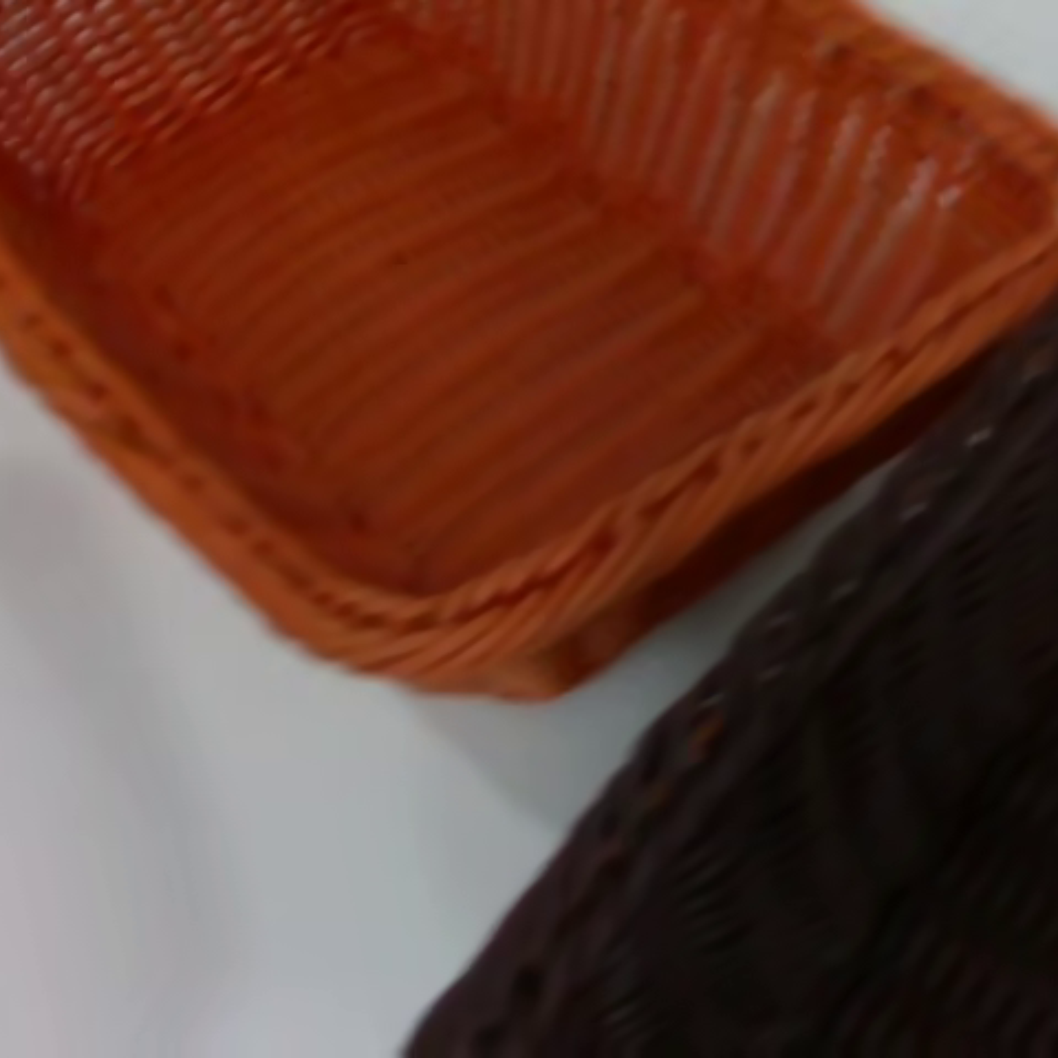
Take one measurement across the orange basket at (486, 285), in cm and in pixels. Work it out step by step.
True span ≈ 18.9 cm
Edge pixels: (1, 349), (981, 349)
Span in the image = 981 - 1 = 980 px
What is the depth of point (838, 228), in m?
0.33
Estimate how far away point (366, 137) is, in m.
0.40
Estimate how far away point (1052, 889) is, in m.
0.26
